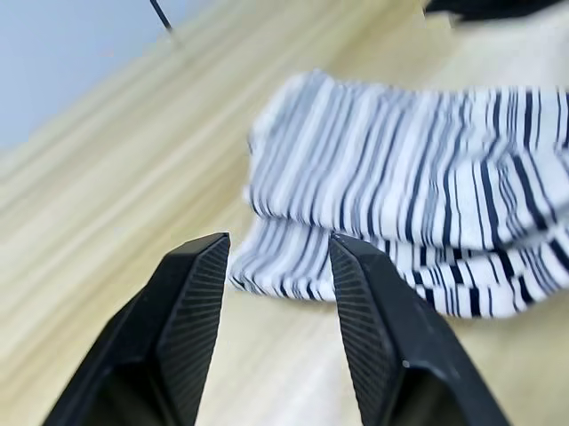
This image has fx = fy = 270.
- Depth estimate for the point at x=332, y=190, please. Answer in m.
- 0.187 m.
- Determine whether the point at x=270, y=165 is positioned farther from the camera than the point at x=108, y=238.
- No
- How far back from the lens is the point at x=52, y=252 (m)?
- 0.292 m, roughly.
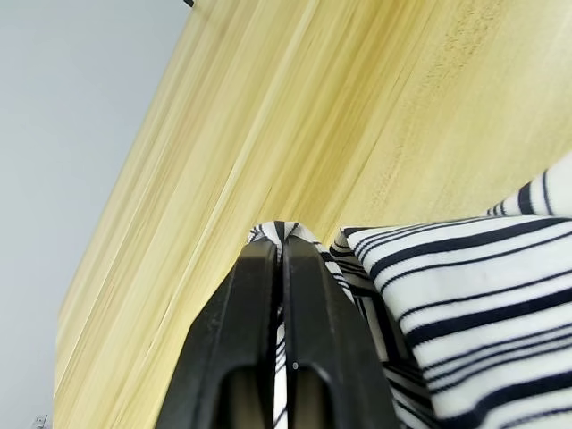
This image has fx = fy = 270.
- Depth estimate for the point at x=497, y=128, please. Answer in m.
- 0.123 m.
- Determine whether the point at x=201, y=258 is positioned farther from the camera than the point at x=505, y=161.
- Yes
- How far back from the lens is the point at x=484, y=321 (m)?
- 0.068 m, roughly.
